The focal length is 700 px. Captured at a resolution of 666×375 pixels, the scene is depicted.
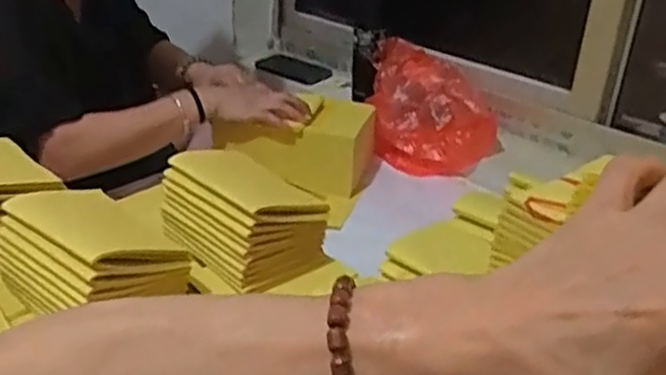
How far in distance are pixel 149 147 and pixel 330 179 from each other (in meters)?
0.284

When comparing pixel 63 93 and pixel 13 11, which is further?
pixel 63 93

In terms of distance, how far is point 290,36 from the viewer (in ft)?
5.421

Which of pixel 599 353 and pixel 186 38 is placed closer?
pixel 599 353

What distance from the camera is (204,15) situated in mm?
1508

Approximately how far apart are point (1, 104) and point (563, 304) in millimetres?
1385

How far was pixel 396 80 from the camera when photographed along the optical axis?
124.5 centimetres

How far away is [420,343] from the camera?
0.850 feet

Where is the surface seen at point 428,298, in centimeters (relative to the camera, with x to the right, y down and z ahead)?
(3.8, 4.4, 27.4)

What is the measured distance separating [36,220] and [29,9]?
604 mm

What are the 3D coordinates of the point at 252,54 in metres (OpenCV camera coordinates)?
(-0.186, -0.307, 1.610)

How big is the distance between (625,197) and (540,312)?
0.064 m

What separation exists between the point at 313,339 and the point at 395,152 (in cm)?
99.0

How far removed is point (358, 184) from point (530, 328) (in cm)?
89.5

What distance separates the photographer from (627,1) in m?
1.097

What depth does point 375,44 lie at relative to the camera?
4.226 feet

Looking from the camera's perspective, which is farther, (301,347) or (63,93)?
(63,93)

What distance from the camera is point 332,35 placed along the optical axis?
5.401 ft

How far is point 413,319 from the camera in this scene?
0.880 ft

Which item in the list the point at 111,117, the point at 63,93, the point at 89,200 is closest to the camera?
the point at 89,200

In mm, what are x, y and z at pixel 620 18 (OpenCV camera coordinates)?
(461, -271, 1116)

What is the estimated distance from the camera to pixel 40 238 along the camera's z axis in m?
0.755

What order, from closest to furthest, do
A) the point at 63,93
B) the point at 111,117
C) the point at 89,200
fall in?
the point at 89,200 → the point at 111,117 → the point at 63,93
